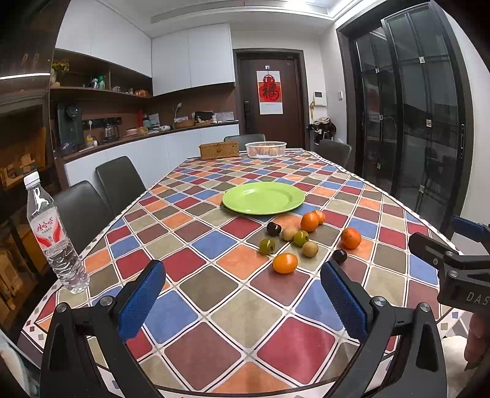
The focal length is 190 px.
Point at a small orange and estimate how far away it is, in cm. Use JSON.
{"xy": [284, 263], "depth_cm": 25.7}
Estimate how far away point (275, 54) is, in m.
1.946
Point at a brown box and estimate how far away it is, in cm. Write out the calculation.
Pixel: (218, 149)
Endpoints: (200, 152), (238, 148)
Span in pixels = √((238 − 200)² + (152 − 148)²) = 38 px
Real span ≈ 24.5 cm
Distance from the camera = focal length × real span ÷ span in pixels = 190 × 24.5 ÷ 38 = 122.5 cm
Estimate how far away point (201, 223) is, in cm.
42.7
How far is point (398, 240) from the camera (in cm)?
29.0
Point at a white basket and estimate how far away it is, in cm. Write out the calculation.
Pixel: (264, 149)
Endpoints: (246, 150), (285, 150)
Span in pixels = 285 − 246 = 39 px
Real span ≈ 23.5 cm
Distance from the camera = focal length × real span ÷ span in pixels = 190 × 23.5 ÷ 39 = 114.5 cm
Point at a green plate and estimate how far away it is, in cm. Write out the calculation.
Pixel: (254, 198)
Endpoints: (222, 198), (304, 198)
Span in pixels = 304 − 222 = 82 px
Real span ≈ 21.5 cm
Distance from the camera = focal length × real span ÷ span in pixels = 190 × 21.5 ÷ 82 = 49.8 cm
